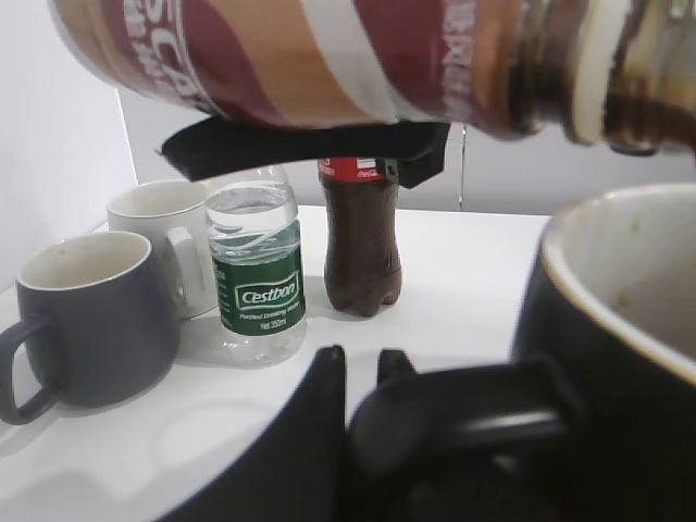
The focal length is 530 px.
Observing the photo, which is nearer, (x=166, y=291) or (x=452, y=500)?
(x=452, y=500)

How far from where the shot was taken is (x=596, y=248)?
0.372ft

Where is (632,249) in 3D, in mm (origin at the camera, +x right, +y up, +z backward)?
(62, -2, -117)

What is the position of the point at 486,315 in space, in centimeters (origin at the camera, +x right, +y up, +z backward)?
(10.6, -5.7, -41.3)

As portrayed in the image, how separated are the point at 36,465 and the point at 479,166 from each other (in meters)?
0.494

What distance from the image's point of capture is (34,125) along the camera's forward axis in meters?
0.505

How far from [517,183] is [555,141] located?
5.9 cm

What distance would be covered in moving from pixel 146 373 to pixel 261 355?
73mm

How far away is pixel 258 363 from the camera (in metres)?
0.363

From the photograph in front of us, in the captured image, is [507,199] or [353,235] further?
[507,199]

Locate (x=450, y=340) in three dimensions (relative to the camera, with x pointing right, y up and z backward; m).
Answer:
(0.073, -0.071, -0.385)

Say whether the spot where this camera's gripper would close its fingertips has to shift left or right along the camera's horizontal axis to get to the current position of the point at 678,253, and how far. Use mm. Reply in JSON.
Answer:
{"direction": "right", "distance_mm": 70}

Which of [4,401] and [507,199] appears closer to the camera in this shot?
[4,401]

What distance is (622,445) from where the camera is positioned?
0.208 feet

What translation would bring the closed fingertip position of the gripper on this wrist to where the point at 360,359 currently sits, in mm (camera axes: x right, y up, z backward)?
(6, -49, -249)

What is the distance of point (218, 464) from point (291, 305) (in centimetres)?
10.9

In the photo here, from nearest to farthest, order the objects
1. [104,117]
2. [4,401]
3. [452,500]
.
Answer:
[452,500] → [4,401] → [104,117]

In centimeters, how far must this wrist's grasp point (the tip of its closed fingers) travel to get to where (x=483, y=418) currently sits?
5.6

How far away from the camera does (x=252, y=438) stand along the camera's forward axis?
12.10 inches

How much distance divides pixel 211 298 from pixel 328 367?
0.330 metres

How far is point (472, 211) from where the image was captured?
24.96 inches

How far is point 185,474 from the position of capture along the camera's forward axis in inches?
11.27

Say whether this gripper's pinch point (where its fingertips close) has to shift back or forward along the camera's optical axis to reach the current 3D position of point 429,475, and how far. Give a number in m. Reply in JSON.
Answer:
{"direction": "back", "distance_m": 0.051}

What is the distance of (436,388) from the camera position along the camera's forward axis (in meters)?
0.073

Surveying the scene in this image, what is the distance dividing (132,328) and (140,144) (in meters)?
0.396

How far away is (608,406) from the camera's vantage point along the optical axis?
0.211 ft

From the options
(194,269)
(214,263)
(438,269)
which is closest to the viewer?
(214,263)
